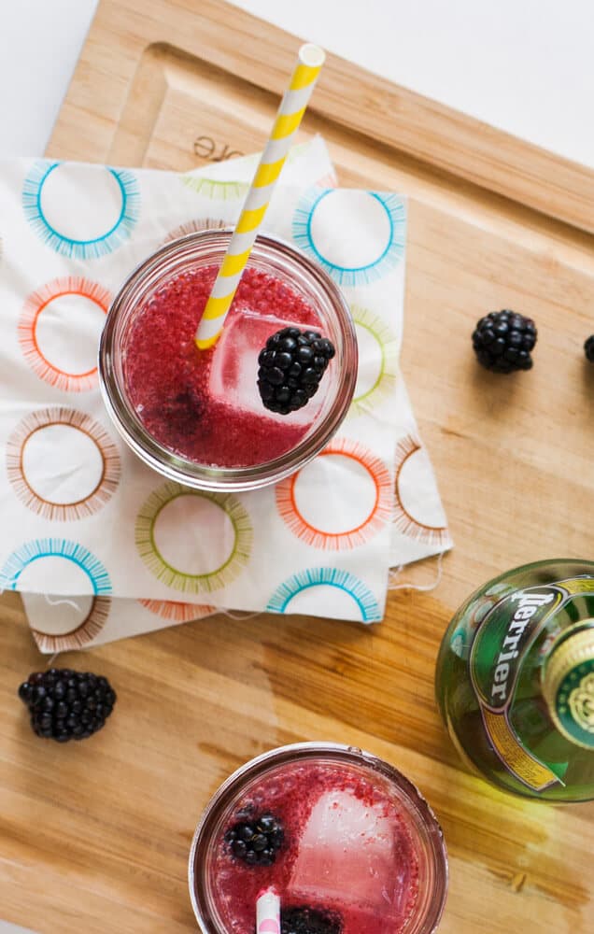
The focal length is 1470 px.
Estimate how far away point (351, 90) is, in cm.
46.4
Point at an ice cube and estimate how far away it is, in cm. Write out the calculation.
Position in the image: (246, 366)
Edges: (227, 320), (285, 423)
Size in pixels = √((285 - 227)² + (423 - 320)²) = 118 px
Actual size ≈ 3.4 cm
Depth = focal length × actual size / size in pixels = 1470 × 3.4 / 118 = 42.4 cm
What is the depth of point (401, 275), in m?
0.462
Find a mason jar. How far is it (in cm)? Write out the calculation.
Position in the image: (281, 276)
Edges: (100, 383), (354, 334)
Size in pixels = √((354 - 100)² + (383 - 334)²) = 259 px
Actual size ≈ 7.6 cm
Depth = focal length × actual size / size in pixels = 1470 × 7.6 / 259 = 43.1 cm
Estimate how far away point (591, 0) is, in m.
0.529
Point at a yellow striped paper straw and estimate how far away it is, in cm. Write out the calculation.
Position in the image: (259, 191)
Edges: (200, 348), (315, 46)
Size in pixels = √((315 - 200)² + (348 - 46)²) = 323 px
Actual size ≈ 8.6 cm
Depth = focal length × actual size / size in pixels = 1470 × 8.6 / 323 = 39.1 cm
